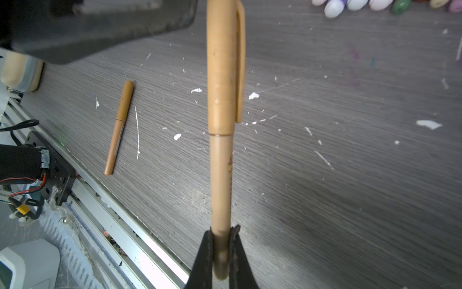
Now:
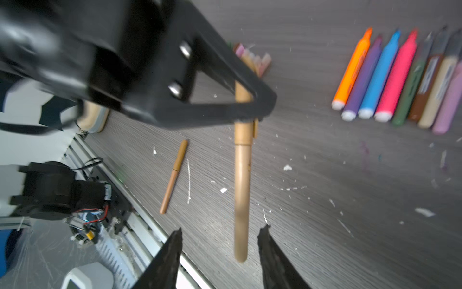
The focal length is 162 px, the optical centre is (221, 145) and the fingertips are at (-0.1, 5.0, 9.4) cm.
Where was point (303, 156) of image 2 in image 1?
[273, 77]
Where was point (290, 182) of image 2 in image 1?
[256, 113]
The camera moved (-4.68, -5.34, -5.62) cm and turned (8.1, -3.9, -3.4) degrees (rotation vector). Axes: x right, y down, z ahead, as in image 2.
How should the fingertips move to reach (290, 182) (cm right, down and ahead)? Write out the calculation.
In image 1: (256, 113)
Lens distortion: small, but non-square pixels can throw off triangulation
Estimated depth ≈ 22.9 cm
Right of the camera ≈ 9.8 cm
Down from the camera ≈ 4.8 cm
From the fingertips = (right, down, depth) - fingertips = (9.8, 4.8, 22.9) - (-0.1, 5.0, 9.4) = (9.9, -0.2, 13.5) cm
Between the fingers? no
